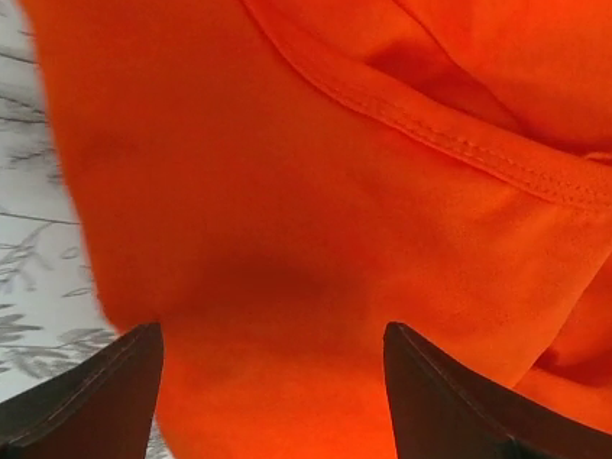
1. Guess how far pixel (148, 113) is from the lens. Measure in cm.
14.1 cm
2. Guess how far pixel (15, 89) is from the lens. Measure in cm.
15.8 cm
3. Guess how far pixel (511, 443) is from the lens. Measure in cm.
7.1 cm
4. Guess how far pixel (388, 13) is from the lens. Measure in cm.
16.6 cm
